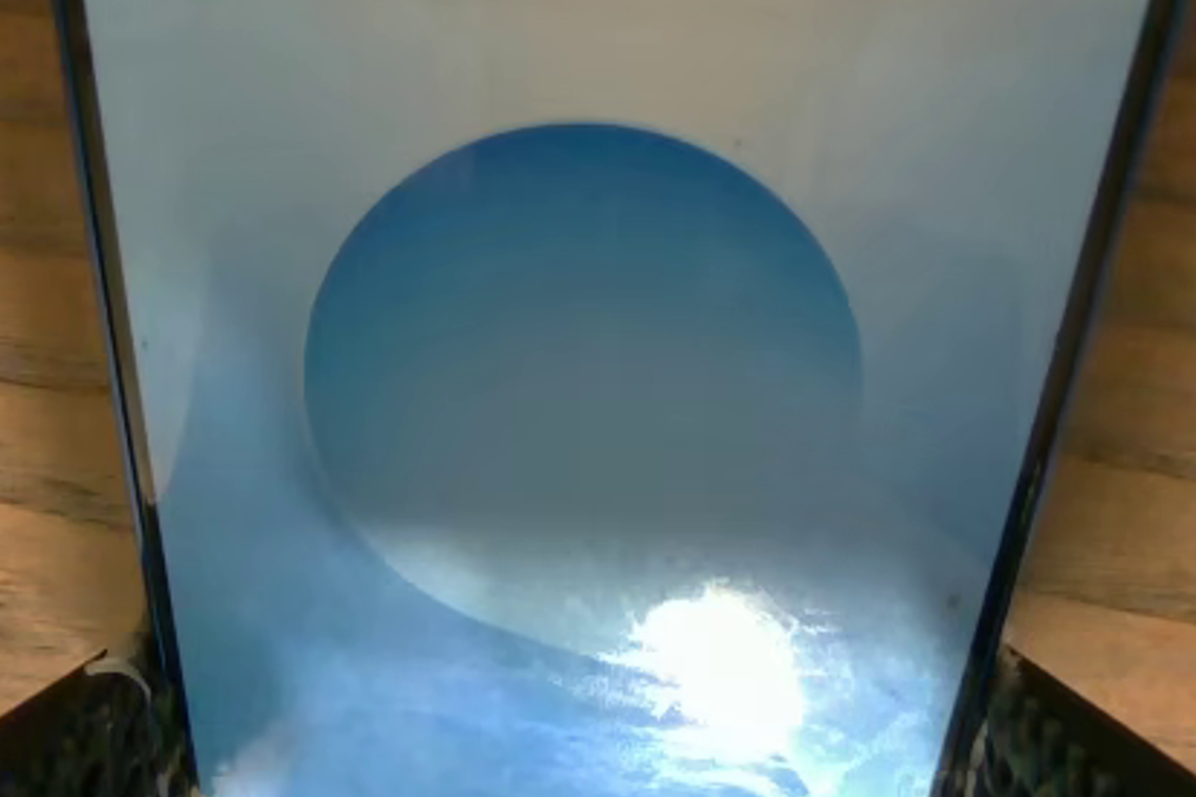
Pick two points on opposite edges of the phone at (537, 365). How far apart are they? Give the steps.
True span ~ 8.2 cm
Opposite edges: (117, 365), (1072, 365)
Apparent span = 1072 - 117 = 955 px
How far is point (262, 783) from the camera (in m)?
0.095
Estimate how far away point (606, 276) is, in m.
0.074
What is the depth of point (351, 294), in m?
0.075
